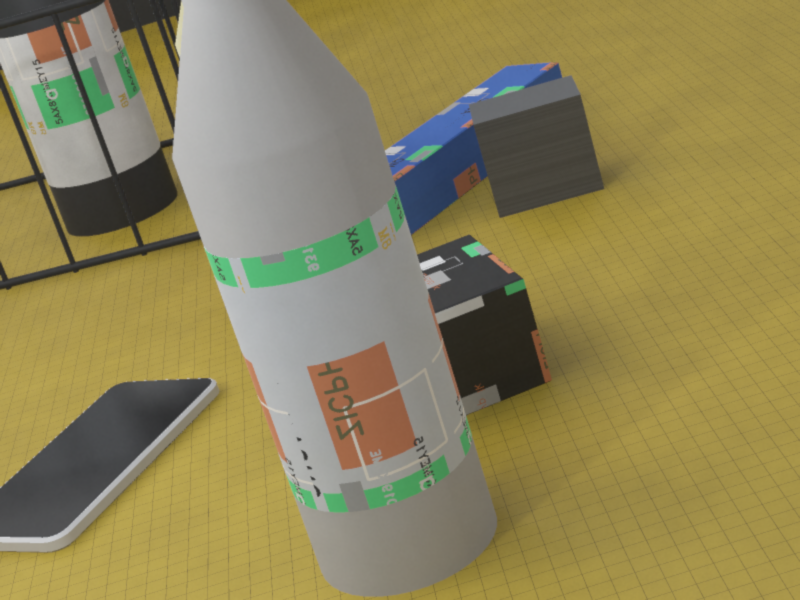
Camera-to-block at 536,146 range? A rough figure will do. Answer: about 96 centimeters
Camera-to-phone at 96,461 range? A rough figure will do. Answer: about 80 centimeters
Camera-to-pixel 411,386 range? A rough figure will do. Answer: about 60 centimeters
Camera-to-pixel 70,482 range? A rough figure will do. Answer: about 79 centimeters
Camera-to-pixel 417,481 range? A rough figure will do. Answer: about 61 centimeters
